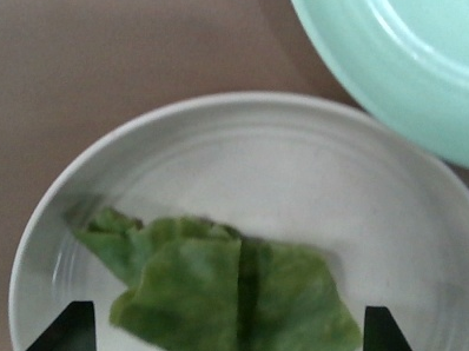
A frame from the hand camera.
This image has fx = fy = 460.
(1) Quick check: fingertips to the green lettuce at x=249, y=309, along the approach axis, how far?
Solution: 0.8 cm
